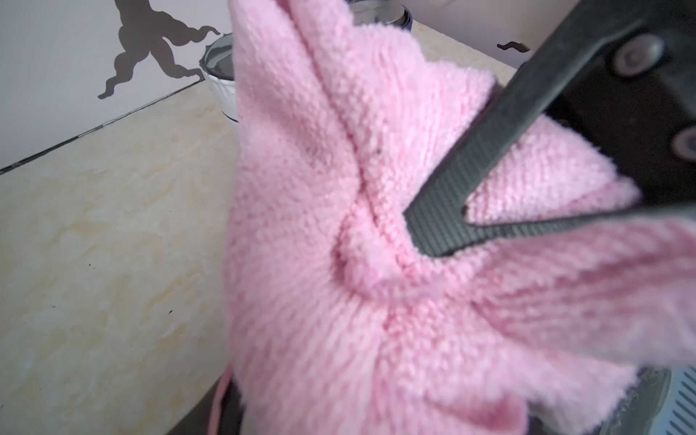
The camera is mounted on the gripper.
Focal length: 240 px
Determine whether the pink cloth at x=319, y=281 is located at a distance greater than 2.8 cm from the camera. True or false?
True.
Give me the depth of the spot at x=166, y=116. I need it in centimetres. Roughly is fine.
46
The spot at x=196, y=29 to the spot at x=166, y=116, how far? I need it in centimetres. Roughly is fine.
19
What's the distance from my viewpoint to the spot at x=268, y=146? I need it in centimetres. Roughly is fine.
6
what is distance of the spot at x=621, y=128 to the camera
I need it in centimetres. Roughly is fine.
6
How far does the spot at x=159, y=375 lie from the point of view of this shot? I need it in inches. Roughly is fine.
10
